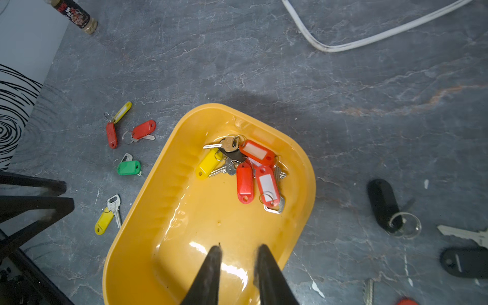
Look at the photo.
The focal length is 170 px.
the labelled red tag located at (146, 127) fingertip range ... 27.4 cm
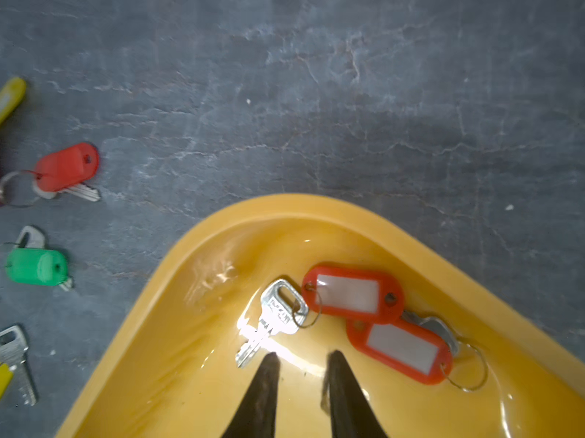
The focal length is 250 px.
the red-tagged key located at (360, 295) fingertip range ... 3.7 cm
